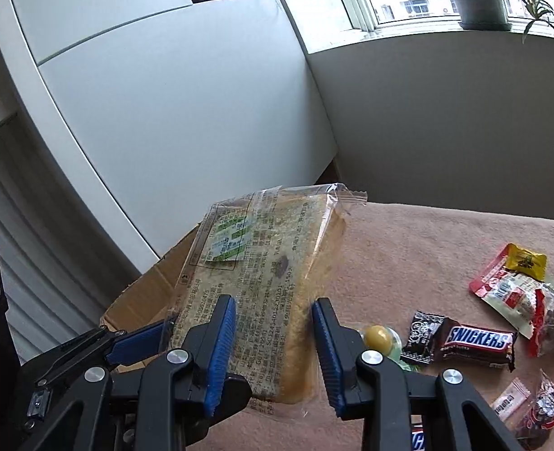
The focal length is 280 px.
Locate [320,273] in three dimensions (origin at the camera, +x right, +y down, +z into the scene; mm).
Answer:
(19, 21, 121)

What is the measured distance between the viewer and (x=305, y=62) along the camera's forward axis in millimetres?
667

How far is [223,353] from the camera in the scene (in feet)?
0.282

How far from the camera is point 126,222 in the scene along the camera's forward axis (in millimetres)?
346

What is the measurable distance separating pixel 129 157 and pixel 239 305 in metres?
0.323

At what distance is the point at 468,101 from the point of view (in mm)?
504

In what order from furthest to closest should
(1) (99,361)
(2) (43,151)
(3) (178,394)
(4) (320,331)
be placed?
(2) (43,151), (1) (99,361), (4) (320,331), (3) (178,394)

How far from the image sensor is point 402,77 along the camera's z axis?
22.39 inches

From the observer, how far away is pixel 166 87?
378 millimetres

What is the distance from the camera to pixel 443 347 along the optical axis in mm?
181

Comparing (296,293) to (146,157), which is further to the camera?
(146,157)

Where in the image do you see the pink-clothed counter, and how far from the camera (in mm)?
(426, 242), 279 mm

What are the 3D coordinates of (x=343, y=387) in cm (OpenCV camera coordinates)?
(1.9, 4.5, 6.7)

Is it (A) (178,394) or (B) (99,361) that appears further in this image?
(B) (99,361)

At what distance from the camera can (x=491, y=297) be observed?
0.628 ft

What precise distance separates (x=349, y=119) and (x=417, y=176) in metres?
0.257

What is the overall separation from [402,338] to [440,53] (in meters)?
0.625

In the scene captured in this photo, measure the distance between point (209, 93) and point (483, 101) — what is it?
61.9cm
